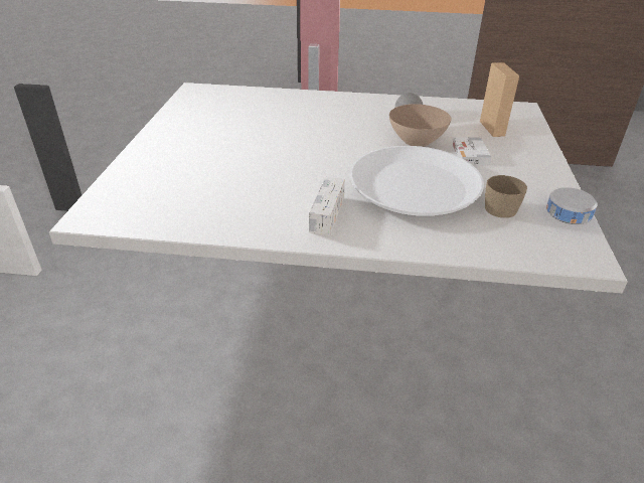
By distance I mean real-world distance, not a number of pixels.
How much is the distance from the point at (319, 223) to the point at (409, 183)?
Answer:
25.6cm
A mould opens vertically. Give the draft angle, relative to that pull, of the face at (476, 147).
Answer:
90°
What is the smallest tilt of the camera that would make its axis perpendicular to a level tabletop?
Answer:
53°
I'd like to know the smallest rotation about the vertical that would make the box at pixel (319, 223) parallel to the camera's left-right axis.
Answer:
77°
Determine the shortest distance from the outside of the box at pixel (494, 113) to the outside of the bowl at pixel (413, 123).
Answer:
11.9cm
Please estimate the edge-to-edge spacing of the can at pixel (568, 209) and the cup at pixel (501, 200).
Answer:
5.2cm
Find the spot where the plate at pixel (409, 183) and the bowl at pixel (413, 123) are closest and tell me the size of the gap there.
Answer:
2.4cm
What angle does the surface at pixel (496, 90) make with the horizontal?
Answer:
90°
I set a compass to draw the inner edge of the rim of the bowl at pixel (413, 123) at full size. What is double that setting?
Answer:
14.1cm
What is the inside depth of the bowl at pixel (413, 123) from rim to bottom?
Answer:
5.8cm
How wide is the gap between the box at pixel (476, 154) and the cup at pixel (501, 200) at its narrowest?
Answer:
14.2cm
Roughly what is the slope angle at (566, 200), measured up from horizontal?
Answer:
2°
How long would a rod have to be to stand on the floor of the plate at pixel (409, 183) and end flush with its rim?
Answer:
2.4cm
